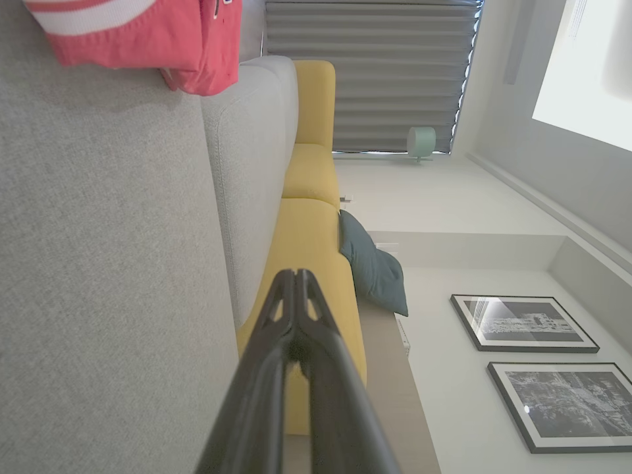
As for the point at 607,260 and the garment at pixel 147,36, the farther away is the point at 607,260.
